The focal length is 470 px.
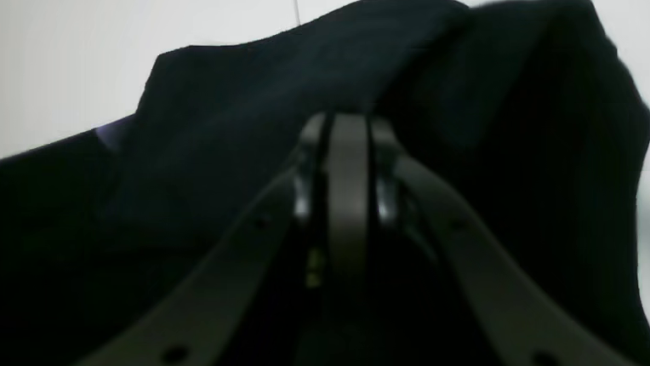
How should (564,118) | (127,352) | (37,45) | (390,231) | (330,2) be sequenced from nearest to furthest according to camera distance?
1. (127,352)
2. (390,231)
3. (564,118)
4. (330,2)
5. (37,45)

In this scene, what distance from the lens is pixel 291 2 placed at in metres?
0.238

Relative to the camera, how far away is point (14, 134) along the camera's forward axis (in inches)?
12.63

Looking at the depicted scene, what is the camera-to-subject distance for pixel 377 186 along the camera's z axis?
100 millimetres

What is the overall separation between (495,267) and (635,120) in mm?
127

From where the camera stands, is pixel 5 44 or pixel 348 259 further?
pixel 5 44

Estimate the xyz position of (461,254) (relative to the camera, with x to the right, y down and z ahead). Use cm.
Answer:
(2.2, 1.2, 7.5)

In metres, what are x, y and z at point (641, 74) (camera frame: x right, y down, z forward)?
(0.121, -0.041, 0.169)

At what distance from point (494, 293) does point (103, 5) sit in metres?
0.301

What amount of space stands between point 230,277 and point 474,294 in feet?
0.122

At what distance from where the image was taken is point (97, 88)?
0.291 m

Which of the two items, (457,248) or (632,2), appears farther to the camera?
(632,2)

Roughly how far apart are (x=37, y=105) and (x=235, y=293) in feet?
0.998

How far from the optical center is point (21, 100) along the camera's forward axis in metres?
0.320

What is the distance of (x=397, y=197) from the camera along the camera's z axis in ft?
0.314

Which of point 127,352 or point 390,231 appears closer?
point 127,352

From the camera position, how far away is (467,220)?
0.083 meters

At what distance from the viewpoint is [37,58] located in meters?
0.315

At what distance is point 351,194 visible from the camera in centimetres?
9.8

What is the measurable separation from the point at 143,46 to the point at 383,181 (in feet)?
0.744

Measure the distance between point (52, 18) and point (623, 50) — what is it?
1.061 feet

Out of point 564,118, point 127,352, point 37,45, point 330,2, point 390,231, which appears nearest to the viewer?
point 127,352

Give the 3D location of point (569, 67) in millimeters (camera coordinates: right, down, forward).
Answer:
(85, -40, 157)
